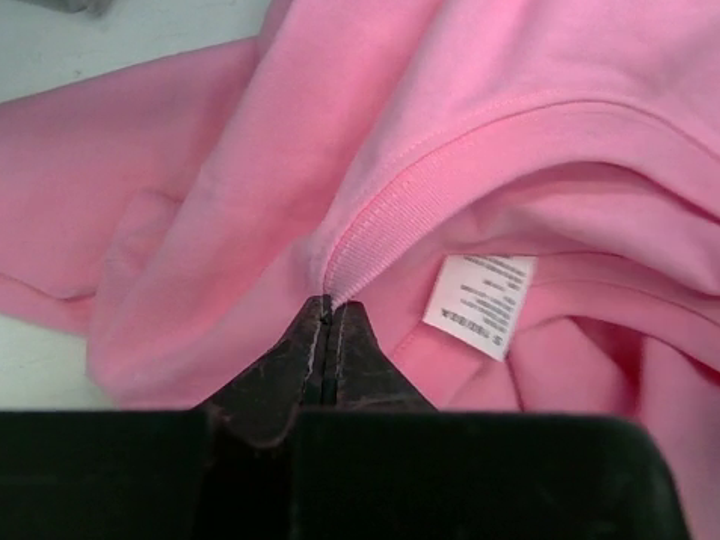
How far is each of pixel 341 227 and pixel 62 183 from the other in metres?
0.125

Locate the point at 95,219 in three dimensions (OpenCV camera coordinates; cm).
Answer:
(-9.8, -1.9, 21.8)

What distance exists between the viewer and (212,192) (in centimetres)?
18.7

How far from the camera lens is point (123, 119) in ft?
0.718

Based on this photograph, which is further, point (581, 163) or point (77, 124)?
point (77, 124)

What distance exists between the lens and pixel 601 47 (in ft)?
0.574

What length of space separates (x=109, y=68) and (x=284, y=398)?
0.647ft

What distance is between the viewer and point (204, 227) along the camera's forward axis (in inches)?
7.40

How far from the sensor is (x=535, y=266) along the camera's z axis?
205 mm

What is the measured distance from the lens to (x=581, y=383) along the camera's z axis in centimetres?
21.0

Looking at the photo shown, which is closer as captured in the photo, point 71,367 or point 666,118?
point 666,118

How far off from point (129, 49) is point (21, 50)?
0.138 ft

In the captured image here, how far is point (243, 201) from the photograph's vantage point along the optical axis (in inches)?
7.33

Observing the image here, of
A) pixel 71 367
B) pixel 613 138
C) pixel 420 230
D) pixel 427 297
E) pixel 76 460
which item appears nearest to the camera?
pixel 76 460

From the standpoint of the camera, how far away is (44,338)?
22.6cm

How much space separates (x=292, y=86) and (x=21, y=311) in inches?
5.30

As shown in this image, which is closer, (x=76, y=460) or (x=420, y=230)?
(x=76, y=460)

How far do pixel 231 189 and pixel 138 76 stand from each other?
74mm

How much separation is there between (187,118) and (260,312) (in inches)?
3.46

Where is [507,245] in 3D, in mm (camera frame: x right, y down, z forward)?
(50, -8, 199)

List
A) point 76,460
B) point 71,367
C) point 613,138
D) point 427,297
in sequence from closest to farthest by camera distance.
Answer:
1. point 76,460
2. point 613,138
3. point 427,297
4. point 71,367

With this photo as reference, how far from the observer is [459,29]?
0.170m

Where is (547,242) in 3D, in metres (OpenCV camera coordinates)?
(0.062, -0.009, 0.198)
